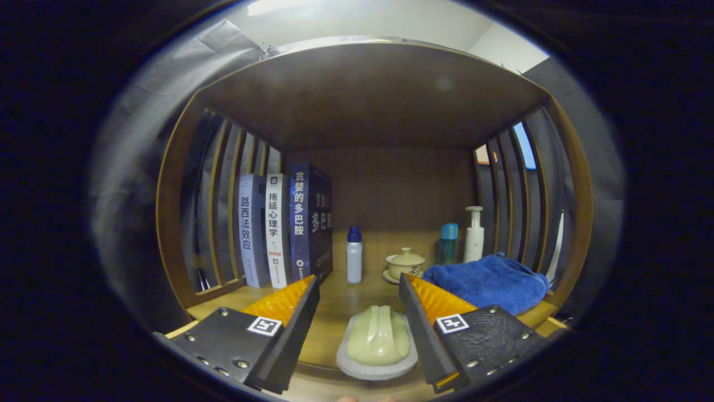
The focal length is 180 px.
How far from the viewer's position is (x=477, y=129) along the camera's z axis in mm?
302

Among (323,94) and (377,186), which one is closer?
(323,94)

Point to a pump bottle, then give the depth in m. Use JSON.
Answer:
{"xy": [474, 235], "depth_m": 0.354}

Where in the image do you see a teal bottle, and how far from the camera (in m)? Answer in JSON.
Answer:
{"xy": [448, 242], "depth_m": 0.355}

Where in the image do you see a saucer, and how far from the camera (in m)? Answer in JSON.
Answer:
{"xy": [389, 278], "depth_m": 0.348}

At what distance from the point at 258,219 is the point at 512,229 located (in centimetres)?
50.1

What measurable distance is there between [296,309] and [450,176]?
0.489 metres

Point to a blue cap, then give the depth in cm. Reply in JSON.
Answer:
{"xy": [355, 235], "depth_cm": 36.9}

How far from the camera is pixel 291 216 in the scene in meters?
0.300

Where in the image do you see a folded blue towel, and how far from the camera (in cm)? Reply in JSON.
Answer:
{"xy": [487, 281], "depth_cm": 20.4}

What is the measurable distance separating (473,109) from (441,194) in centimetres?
26.9

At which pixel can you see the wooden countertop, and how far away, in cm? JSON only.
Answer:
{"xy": [334, 329], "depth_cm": 18.8}

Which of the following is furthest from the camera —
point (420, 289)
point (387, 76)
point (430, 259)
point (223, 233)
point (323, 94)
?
point (430, 259)

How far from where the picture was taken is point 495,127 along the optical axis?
0.274 m

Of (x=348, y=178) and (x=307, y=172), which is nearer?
(x=307, y=172)

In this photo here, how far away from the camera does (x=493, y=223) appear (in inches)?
13.44

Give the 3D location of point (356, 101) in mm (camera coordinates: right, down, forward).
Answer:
(-9, -200, 252)

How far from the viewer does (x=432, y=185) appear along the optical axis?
451 mm

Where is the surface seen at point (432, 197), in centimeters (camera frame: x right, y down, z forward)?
(18.4, -3.1, 45.1)

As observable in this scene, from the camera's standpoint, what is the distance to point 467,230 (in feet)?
1.232

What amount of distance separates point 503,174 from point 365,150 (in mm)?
351

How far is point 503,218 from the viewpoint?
313 mm

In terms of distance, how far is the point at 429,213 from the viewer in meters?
0.449
